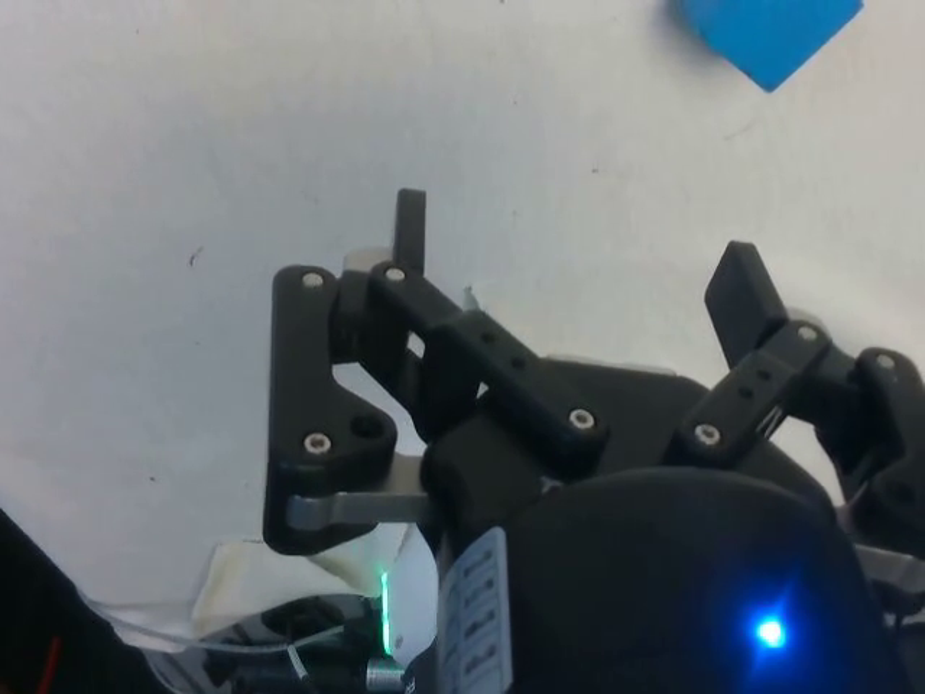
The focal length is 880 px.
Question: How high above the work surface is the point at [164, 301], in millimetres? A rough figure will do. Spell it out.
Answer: Zero millimetres.

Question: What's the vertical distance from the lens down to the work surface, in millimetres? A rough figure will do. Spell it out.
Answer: Three hundred ninety-seven millimetres.

